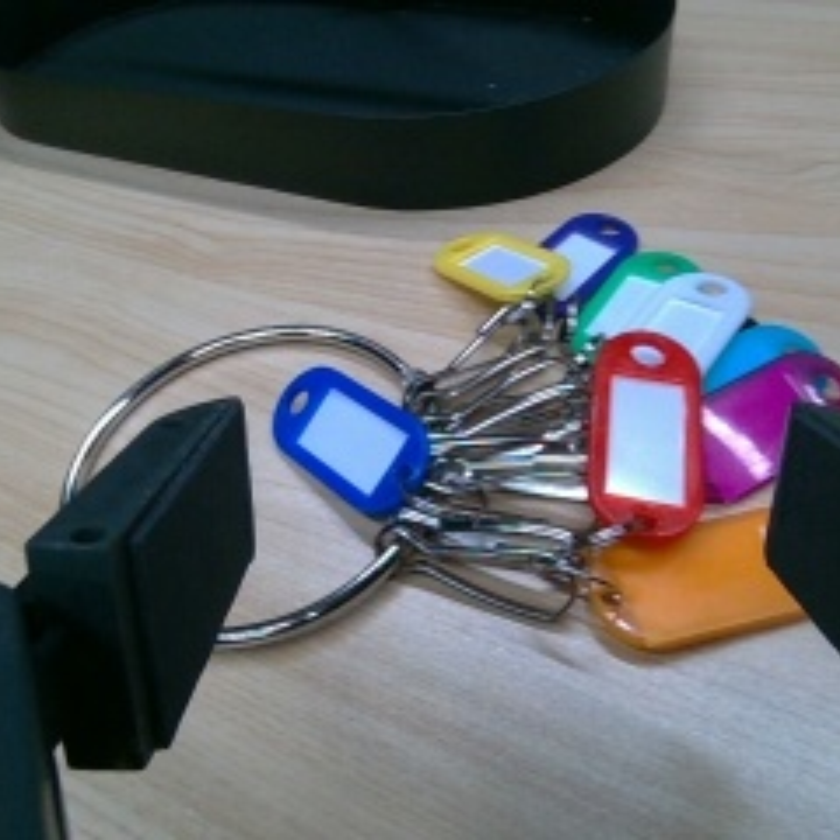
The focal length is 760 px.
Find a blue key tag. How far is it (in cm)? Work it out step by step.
Pixel: (348, 435)
Edges: (319, 481), (380, 400)
Apparent size = √((380 - 319)² + (481 - 400)²) = 101 px
Physical size ≈ 2.1 cm
Depth = focal length × physical size / apparent size = 760 × 2.1 / 101 = 15.8 cm
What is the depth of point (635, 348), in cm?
15.5
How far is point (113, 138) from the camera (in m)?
0.266
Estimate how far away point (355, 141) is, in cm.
21.8
